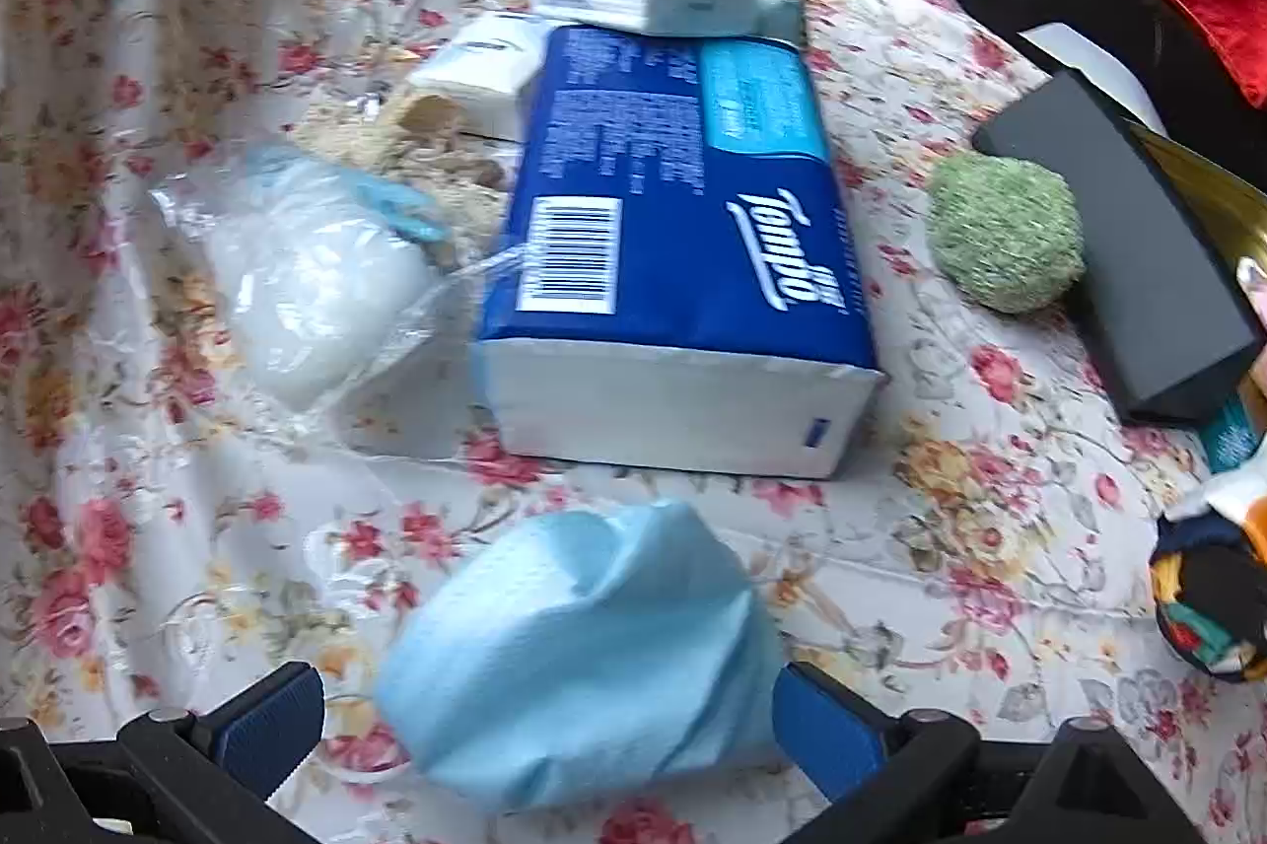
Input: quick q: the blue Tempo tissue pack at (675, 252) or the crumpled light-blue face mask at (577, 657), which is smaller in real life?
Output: the crumpled light-blue face mask
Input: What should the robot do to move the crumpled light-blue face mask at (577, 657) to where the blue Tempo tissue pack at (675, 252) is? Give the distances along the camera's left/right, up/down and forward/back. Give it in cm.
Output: right 2.4cm, up 8.5cm, forward 3.6cm
